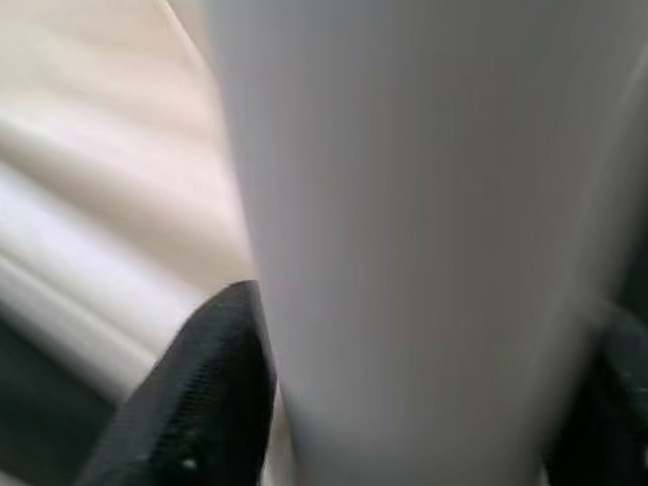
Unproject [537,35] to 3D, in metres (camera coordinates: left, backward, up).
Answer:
(-0.025, -0.063, 0.025)

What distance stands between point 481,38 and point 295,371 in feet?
0.15

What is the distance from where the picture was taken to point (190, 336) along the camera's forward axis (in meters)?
0.07

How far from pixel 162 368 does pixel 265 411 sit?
0.01m

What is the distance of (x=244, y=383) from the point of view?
2.53 inches

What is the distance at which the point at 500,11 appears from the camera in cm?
6.0

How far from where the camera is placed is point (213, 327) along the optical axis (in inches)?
2.70

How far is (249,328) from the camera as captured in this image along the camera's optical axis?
6.7 cm

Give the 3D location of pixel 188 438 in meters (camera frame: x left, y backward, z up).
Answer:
(0.015, -0.060, -0.021)

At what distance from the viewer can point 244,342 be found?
6.6 cm

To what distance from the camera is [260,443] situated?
0.222 ft

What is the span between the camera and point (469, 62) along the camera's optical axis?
6.3cm

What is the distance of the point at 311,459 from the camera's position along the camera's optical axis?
0.229 feet

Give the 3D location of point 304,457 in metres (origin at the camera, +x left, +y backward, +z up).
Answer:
(0.002, -0.070, -0.028)
